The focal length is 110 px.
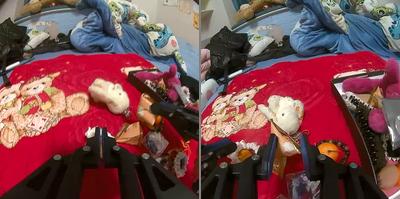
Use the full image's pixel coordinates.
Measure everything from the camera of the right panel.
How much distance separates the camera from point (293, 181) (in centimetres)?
13.4

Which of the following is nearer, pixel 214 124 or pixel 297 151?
pixel 297 151

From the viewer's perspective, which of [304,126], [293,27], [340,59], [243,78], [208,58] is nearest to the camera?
[304,126]

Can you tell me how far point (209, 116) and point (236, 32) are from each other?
47.11 inches

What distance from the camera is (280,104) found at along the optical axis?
0.23 m

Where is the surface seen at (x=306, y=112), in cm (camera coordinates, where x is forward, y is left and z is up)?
(26.6, -1.5, -3.2)

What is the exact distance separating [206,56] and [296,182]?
1.20 m

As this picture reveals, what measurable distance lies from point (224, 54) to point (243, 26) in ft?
1.87

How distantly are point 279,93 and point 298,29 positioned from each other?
556mm

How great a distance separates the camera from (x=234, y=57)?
0.72 m

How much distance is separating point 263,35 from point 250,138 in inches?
47.59

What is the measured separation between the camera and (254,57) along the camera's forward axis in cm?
86.0

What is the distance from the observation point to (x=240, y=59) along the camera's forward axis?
2.508 feet

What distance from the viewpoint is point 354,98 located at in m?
0.20

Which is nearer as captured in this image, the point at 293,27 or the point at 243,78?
the point at 243,78

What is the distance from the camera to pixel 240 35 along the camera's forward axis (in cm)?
89.3

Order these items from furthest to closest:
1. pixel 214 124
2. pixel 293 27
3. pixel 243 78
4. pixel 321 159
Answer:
pixel 293 27 → pixel 243 78 → pixel 214 124 → pixel 321 159

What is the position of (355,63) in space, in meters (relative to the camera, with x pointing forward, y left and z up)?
(0.418, -0.252, 0.163)

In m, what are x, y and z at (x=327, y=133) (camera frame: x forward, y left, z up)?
(0.205, -0.055, -0.067)

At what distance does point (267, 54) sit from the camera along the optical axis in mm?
839

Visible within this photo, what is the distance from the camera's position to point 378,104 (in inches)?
7.27

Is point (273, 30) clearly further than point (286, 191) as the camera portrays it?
Yes

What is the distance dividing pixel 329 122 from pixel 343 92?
101 millimetres
